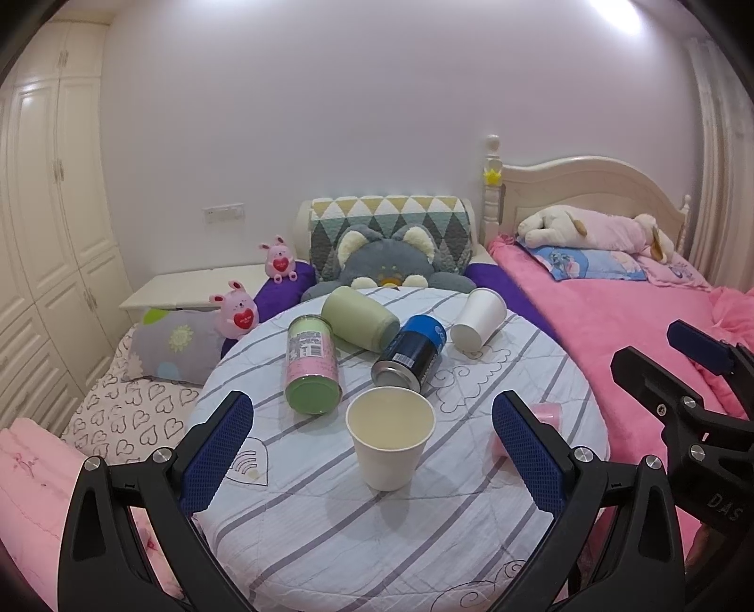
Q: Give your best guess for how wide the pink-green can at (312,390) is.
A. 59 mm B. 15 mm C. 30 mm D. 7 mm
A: A. 59 mm
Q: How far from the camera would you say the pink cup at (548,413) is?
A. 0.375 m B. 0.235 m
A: B. 0.235 m
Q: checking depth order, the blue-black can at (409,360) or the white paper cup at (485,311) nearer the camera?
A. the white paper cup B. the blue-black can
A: B. the blue-black can
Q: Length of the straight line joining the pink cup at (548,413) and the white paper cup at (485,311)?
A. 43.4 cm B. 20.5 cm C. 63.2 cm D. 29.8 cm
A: B. 20.5 cm
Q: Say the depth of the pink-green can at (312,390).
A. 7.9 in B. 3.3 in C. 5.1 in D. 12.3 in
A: D. 12.3 in
